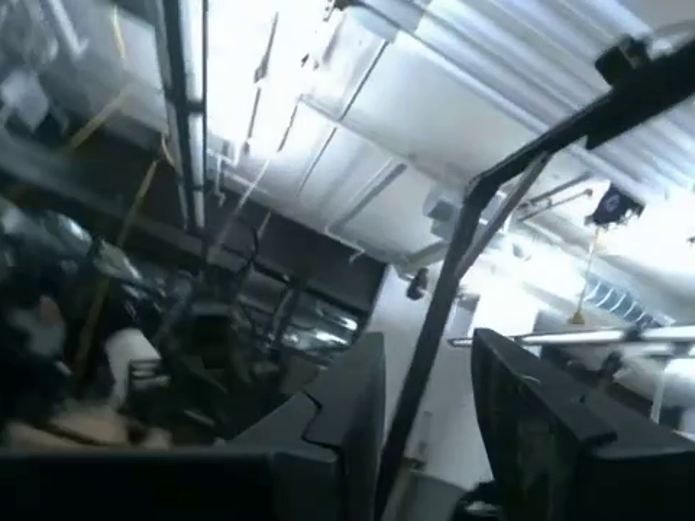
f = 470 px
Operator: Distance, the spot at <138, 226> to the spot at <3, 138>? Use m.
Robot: Just about 1.29 m.
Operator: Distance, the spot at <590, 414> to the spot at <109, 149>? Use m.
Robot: Just about 5.14 m.
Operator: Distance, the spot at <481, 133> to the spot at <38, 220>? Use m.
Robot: Just about 3.79 m.
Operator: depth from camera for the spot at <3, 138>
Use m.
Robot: 4.31 m from the camera.
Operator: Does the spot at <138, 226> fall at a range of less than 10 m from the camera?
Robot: Yes
